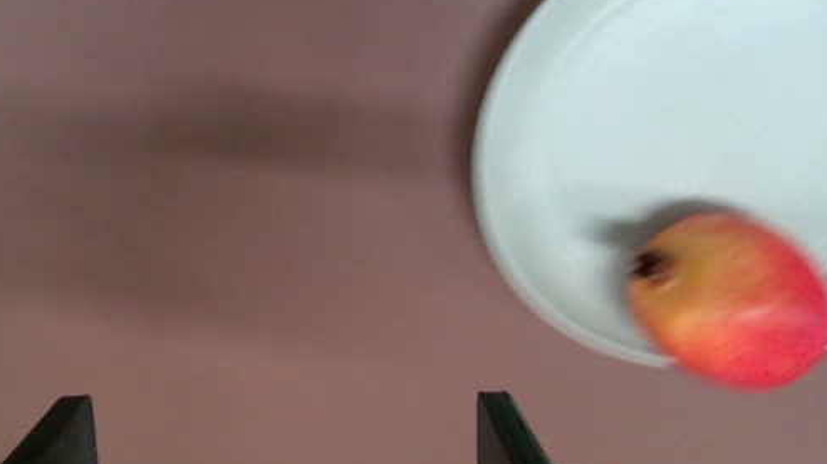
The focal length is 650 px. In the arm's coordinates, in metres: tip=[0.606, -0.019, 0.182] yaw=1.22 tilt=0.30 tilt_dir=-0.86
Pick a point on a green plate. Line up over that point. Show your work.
Green plate: at (680, 84)
Spot straight below the gripper: (358, 153)
Offset right in the picture ≈ 0.149 m
Offset up in the picture ≈ 0.042 m
Picture right, in the arm's axes = (cos(yaw), sin(yaw)) = (cos(1.22), sin(1.22)) = (0.344, 0.939)
Picture up, in the arm's axes = (-sin(yaw), cos(yaw)) = (-0.939, 0.344)
Move = offset right * picture right + offset up * picture up = 0.149 * (0.344, 0.939) + 0.042 * (-0.939, 0.344) = (0.012, 0.154) m
New position = tip + move = (0.606, -0.019) + (0.012, 0.154) = (0.618, 0.135) m
Length of the move = sqrt(0.012^2 + 0.154^2) = 0.154 m
Lined up before the move (within 0.02 m)? 0.154 >= 0.02, so no
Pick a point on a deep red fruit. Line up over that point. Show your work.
Deep red fruit: at (730, 300)
Spot straight below the gripper: (358, 153)
Offset right in the picture ≈ 0.161 m
Offset up in the picture ≈ -0.034 m
Picture right, in the arm's axes = (cos(yaw), sin(yaw)) = (cos(1.22), sin(1.22)) = (0.344, 0.939)
Picture up, in the arm's axes = (-sin(yaw), cos(yaw)) = (-0.939, 0.344)
Move = offset right * picture right + offset up * picture up = 0.161 * (0.344, 0.939) + (-0.034) * (-0.939, 0.344) = (0.087, 0.139) m
New position = tip + move = (0.606, -0.019) + (0.087, 0.139) = (0.693, 0.120) m
Length of the move = sqrt(0.087^2 + 0.139^2) = 0.164 m
Lined up before the move (within 0.02 m)? 0.164 >= 0.02, so no
